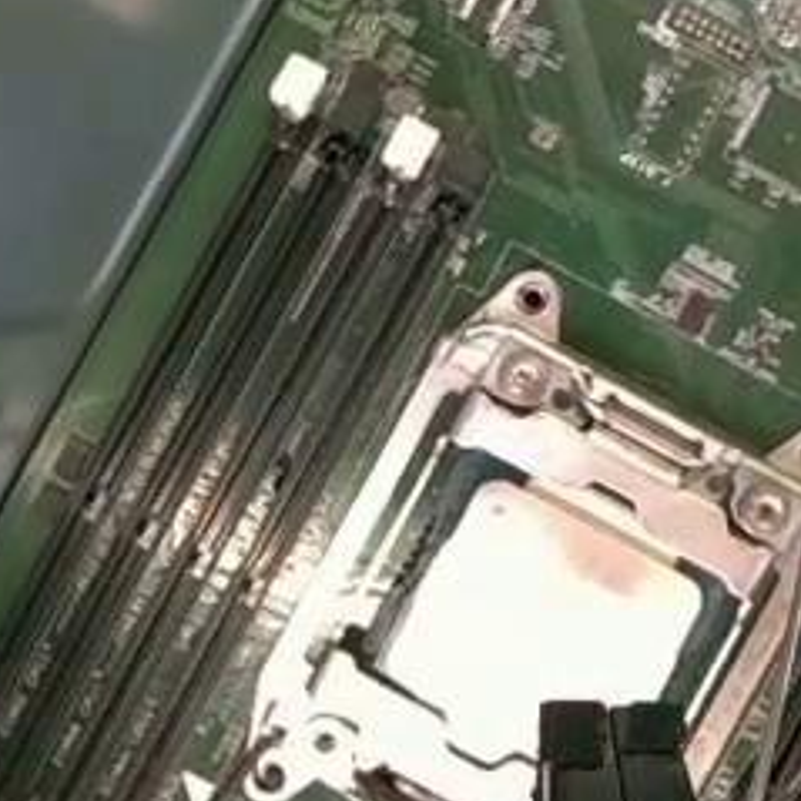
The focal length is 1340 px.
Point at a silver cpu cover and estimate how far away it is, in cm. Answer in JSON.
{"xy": [551, 537], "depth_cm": 22.1}
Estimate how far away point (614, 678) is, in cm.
22.1
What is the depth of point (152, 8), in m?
0.183
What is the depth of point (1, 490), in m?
0.228
